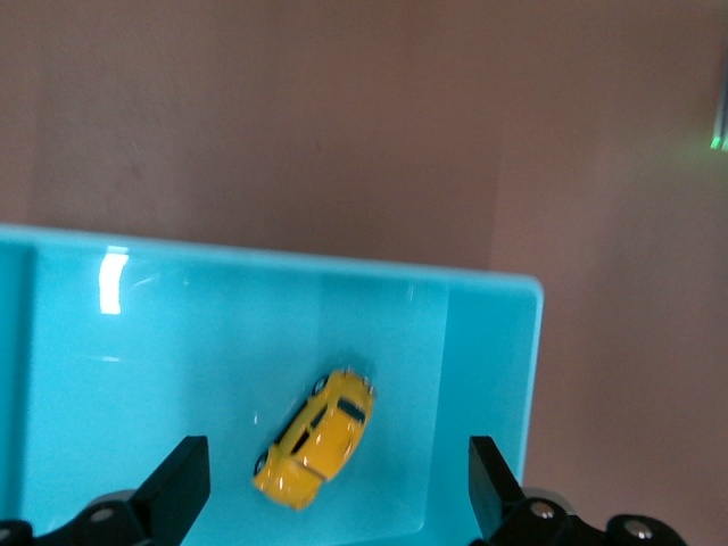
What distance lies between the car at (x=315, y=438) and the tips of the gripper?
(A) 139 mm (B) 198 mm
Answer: (A) 139 mm
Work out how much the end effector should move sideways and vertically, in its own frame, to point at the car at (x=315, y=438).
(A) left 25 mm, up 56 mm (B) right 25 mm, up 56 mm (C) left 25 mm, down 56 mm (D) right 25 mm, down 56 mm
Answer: (C) left 25 mm, down 56 mm
